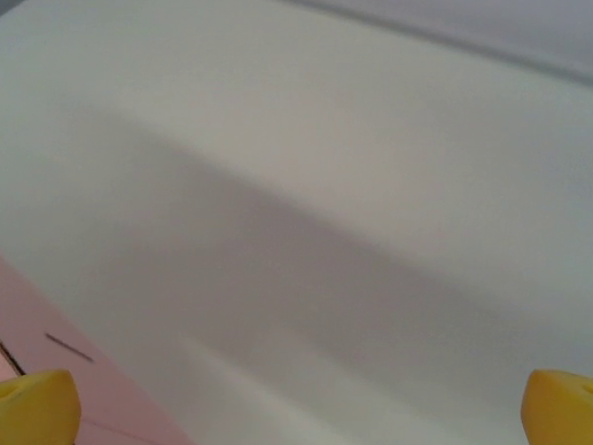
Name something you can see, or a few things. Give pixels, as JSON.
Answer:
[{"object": "box", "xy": [0, 322]}]

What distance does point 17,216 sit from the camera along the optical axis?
41.6 centimetres

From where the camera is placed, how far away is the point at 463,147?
0.393 meters

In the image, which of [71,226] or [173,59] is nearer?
[71,226]

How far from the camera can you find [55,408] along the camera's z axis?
8.6 centimetres

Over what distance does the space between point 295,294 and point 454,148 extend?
0.632 feet

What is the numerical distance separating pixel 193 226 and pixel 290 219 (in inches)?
3.31

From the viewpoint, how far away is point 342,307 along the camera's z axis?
32.7cm

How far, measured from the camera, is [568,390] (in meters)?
0.080

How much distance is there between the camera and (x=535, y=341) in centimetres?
29.6

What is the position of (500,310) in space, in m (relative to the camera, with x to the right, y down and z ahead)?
(0.142, 0.061, 0.311)

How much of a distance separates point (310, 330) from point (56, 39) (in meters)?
0.513

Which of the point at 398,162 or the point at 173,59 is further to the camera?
the point at 173,59

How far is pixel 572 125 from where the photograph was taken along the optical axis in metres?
0.392

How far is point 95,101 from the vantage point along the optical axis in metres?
0.493

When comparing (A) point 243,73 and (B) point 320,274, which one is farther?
(A) point 243,73

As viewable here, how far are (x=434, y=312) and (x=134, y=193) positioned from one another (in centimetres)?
27.9

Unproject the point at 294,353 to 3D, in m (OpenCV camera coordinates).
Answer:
(-0.002, 0.092, 0.314)
